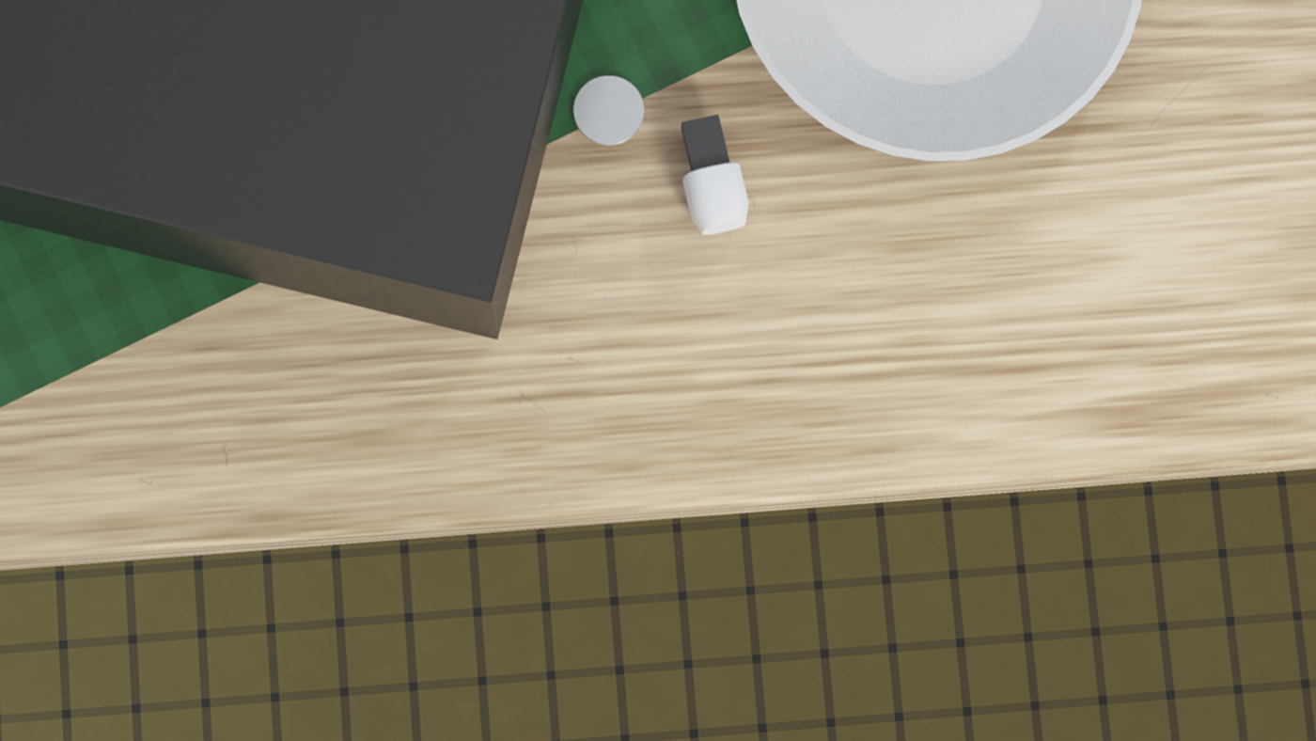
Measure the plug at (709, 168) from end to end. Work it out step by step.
Actual size ≈ 4.0 cm
Opposite edges: (698, 119), (724, 230)
Size in pixels = √((724 − 698)² + (230 − 119)²) = 114 px
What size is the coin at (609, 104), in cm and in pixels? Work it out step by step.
Actual size ≈ 2.5 cm
Opposite edges: (609, 75), (609, 145)
Size in pixels = 145 − 75 = 70 px
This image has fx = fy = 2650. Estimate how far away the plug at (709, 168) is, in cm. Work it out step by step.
Distance from the camera = focal length × actual size ÷ size in pixels = 2650 × 4.0 ÷ 114 = 93.0 cm
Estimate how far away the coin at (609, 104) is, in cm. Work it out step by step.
Distance from the camera = focal length × actual size ÷ size in pixels = 2650 × 2.5 ÷ 70 = 94.6 cm
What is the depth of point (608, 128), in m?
0.915
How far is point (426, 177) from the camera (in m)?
0.839
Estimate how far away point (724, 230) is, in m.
0.909
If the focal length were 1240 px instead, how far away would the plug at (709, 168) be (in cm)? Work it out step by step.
Distance from the camera = focal length × actual size ÷ size in pixels = 1240 × 4.0 ÷ 114 = 43.5 cm
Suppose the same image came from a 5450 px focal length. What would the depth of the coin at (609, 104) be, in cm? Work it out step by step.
Distance from the camera = focal length × actual size ÷ size in pixels = 5450 × 2.5 ÷ 70 = 194.6 cm
